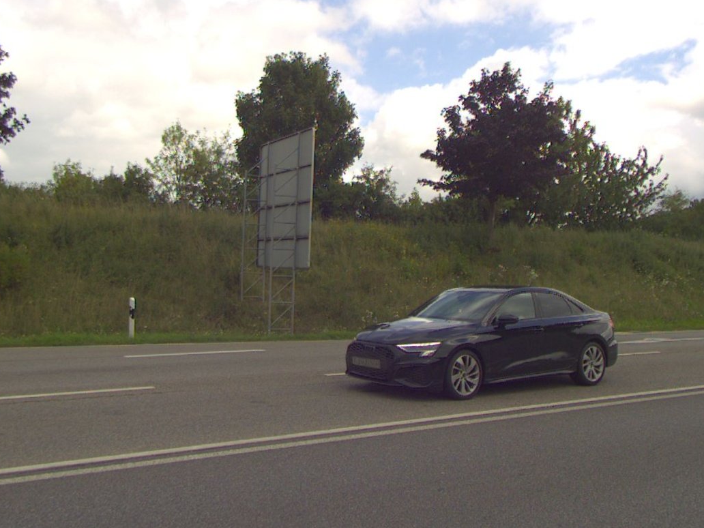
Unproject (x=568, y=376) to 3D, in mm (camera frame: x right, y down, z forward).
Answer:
(3203, 1618, 10457)

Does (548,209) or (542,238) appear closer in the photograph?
(542,238)

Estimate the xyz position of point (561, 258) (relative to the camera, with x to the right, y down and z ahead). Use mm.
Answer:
(9196, -208, 31086)

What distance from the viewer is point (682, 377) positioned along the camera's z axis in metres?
10.6

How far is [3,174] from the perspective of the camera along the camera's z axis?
1145 inches

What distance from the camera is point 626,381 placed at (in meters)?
10.1

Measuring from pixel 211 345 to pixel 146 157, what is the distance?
17702mm

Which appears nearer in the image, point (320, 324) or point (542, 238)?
point (320, 324)

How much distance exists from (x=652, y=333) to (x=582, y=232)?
54.2 ft

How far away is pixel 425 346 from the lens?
8.88 m

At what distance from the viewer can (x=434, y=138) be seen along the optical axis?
2843 centimetres

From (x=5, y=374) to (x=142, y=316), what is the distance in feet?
31.4

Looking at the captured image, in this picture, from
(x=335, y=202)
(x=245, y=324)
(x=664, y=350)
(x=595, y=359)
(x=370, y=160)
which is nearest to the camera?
(x=595, y=359)

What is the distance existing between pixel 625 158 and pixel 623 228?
6402mm

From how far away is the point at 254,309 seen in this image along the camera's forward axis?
20.7m

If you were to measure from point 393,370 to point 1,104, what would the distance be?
16.5 metres

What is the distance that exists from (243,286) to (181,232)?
11.4ft

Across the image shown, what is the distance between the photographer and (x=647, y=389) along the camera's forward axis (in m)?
9.35

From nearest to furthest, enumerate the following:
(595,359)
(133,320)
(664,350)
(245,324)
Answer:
(595,359), (664,350), (133,320), (245,324)

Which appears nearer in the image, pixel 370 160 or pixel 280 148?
pixel 280 148

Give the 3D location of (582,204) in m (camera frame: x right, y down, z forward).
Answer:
(14.10, -3.51, 43.43)

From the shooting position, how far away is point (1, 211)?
71.1 ft

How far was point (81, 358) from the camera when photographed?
1124 centimetres
